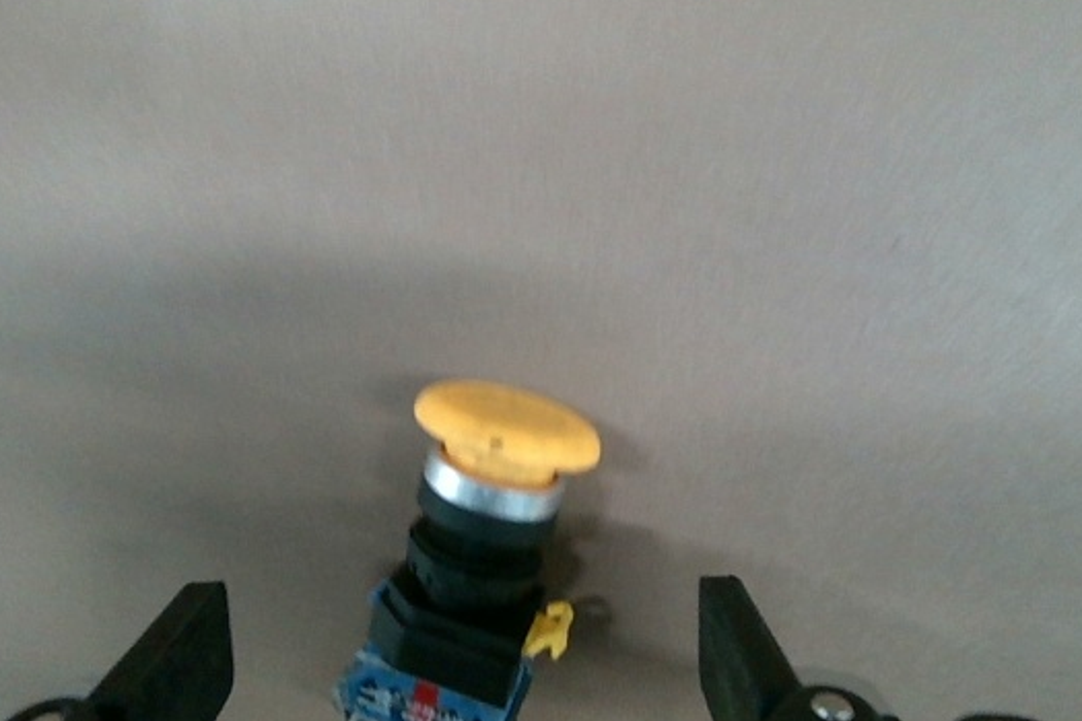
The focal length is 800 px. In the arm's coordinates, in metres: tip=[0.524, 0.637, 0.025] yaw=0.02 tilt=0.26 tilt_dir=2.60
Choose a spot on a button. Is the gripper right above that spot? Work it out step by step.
Button: at (477, 573)
Where the gripper would land: (465, 592)
Error right in the image ≈ 0.004 m
Error up in the image ≈ 0.006 m
Image right, in the arm's axes = (cos(yaw), sin(yaw)) = (cos(0.02), sin(0.02)) = (1.000, 0.020)
Image up, in the arm's axes = (-sin(yaw), cos(yaw)) = (-0.020, 1.000)
Move = error right · image right + error up · image up = 0.004 · (1.000, 0.020) + 0.006 · (-0.020, 1.000) = (0.004, 0.006) m
Goal = tip + move = (0.524, 0.637) + (0.004, 0.006) = (0.528, 0.643) m
Distance to move = √(0.004² + 0.006²) = 0.007 m
Lined up (within 0.02 m)? 0.007 < 0.02, so yes
